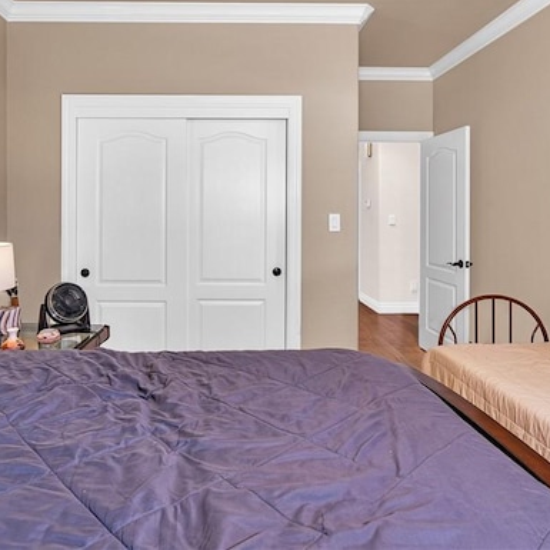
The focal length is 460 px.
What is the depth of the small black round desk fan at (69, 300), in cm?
258.6
